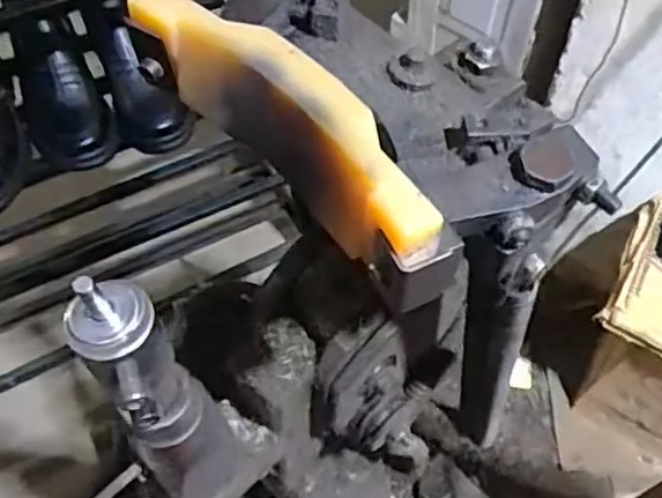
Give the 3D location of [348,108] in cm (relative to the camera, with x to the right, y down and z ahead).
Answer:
(0.8, -6.7, 33.0)

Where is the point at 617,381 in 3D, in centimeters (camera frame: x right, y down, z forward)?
(47.6, 22.1, 114.8)

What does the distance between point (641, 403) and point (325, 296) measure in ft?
2.71

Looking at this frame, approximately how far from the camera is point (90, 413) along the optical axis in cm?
132.5

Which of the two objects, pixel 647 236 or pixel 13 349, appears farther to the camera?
pixel 13 349

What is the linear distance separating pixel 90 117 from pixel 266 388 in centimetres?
50.1

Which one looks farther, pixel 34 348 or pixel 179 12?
pixel 34 348

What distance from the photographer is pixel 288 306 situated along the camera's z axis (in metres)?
0.59

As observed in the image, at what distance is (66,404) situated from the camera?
4.390 feet

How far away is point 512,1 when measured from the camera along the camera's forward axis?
1039 millimetres

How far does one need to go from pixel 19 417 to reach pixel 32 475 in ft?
0.36

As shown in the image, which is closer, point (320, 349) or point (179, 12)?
point (179, 12)

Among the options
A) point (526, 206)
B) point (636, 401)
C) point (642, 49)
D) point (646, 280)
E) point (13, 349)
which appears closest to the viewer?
point (526, 206)

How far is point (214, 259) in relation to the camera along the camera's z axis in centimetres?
153.0

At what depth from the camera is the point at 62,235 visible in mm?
1497

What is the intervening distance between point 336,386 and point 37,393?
0.96 metres

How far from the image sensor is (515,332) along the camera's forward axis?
492mm

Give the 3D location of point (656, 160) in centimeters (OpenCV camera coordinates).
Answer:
(50.2, -13.7, 104.7)

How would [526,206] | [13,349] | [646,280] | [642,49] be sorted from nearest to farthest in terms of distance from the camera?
[526,206]
[642,49]
[646,280]
[13,349]

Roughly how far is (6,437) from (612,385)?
107.7cm

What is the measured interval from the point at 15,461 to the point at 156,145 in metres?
0.73

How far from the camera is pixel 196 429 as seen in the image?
0.48 m

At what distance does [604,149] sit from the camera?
3.599 feet
